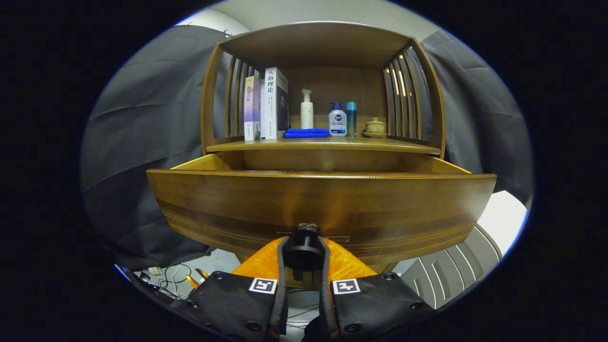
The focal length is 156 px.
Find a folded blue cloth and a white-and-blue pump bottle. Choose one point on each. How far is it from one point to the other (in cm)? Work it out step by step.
Folded blue cloth: at (306, 134), depth ≈ 45.2 cm
White-and-blue pump bottle: at (337, 119), depth ≈ 47.9 cm
Gap across the image ≈ 12.4 cm
Depth gap = 47.9 − 45.2 = 2.7 cm
Straight-line distance = √(gap across the image² + depth gap²) = √(12.4² + 2.7²) = 12.7 cm
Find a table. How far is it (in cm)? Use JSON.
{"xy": [323, 144], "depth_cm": 27.3}
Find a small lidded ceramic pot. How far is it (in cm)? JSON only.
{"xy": [375, 126], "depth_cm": 48.0}
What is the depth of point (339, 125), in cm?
48.6
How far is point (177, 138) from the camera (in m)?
0.62
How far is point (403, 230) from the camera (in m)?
0.14
